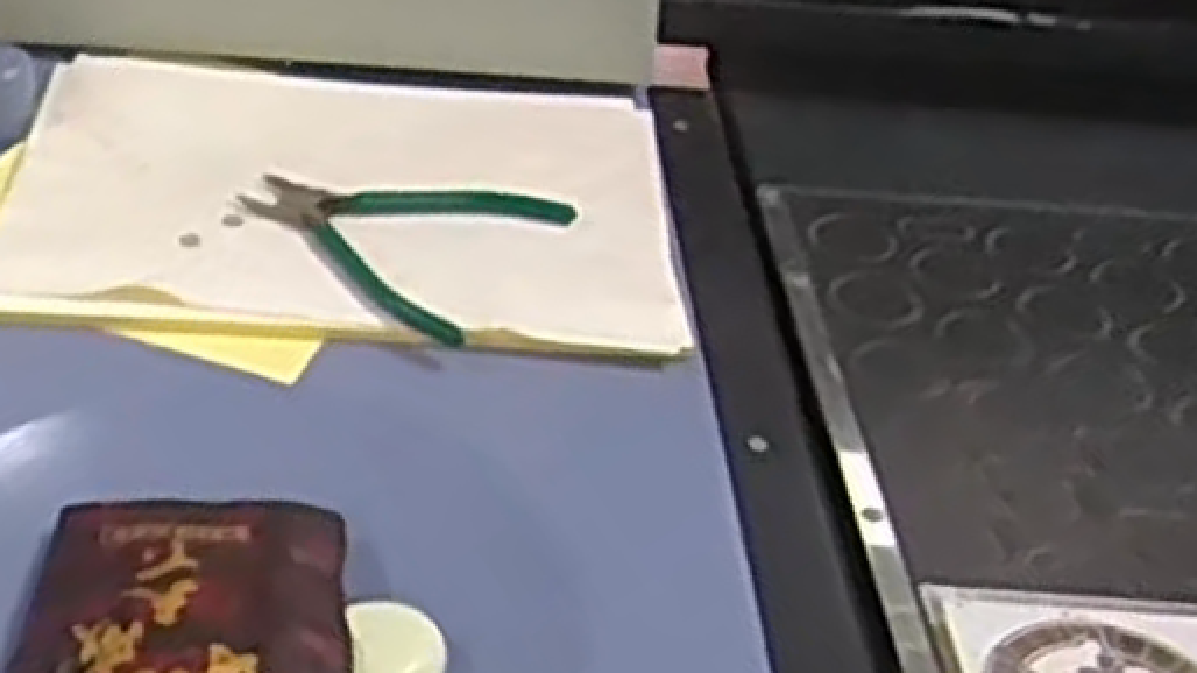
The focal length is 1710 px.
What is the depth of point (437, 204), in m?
0.786
